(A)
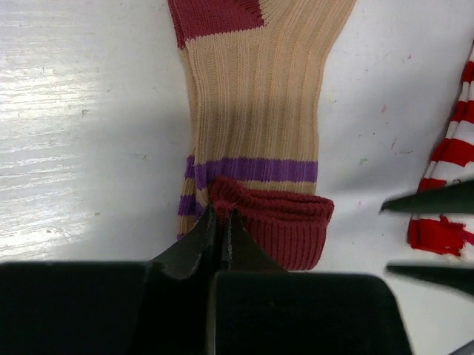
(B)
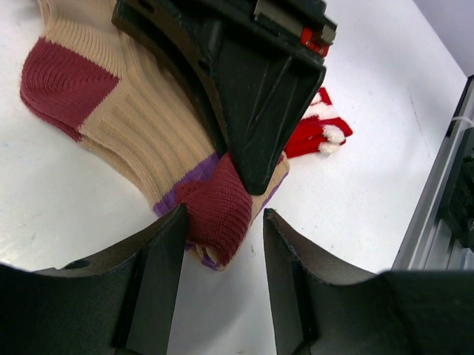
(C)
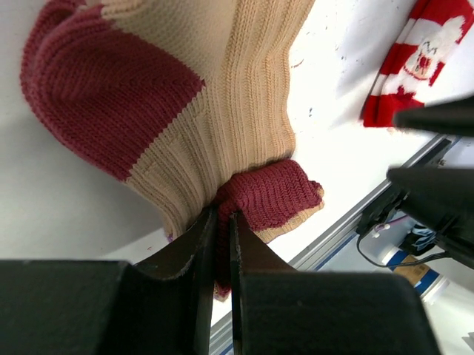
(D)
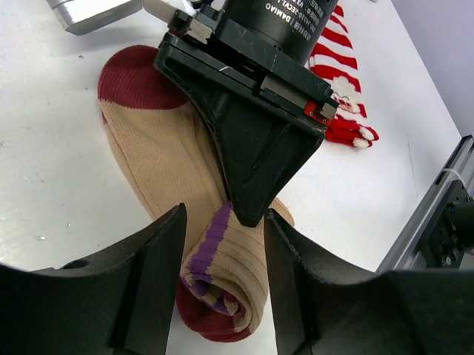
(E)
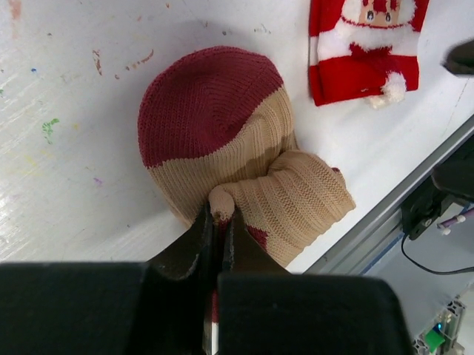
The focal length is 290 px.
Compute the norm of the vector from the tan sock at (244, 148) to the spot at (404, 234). 267 mm
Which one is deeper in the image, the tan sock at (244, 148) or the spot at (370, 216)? the spot at (370, 216)
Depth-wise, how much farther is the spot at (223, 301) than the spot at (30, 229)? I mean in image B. 36 mm
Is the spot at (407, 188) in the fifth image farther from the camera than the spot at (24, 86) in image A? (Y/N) Y
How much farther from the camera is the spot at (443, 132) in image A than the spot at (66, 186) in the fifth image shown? 103 mm
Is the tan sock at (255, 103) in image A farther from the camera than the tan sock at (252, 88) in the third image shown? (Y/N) Y
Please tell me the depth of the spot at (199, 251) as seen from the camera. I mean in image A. 89 mm
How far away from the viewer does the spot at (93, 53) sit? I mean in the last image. 108 mm
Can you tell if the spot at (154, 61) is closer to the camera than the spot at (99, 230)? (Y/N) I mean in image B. N
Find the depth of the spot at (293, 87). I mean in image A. 160 mm
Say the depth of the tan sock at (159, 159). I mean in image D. 189 mm
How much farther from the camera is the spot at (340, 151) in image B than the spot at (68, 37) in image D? 80 mm
